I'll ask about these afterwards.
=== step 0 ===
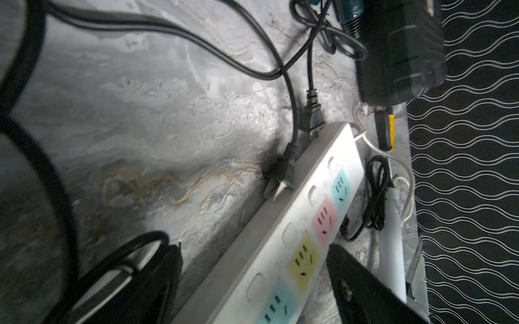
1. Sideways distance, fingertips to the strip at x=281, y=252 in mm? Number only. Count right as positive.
19
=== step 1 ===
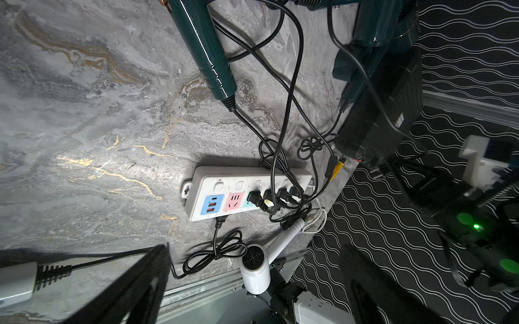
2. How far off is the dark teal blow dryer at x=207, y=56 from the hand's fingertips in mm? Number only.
173
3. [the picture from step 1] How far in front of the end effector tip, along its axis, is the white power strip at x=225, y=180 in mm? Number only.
168
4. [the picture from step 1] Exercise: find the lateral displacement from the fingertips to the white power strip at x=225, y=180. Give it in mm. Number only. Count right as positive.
-47
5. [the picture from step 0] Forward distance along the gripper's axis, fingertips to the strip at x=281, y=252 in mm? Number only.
27
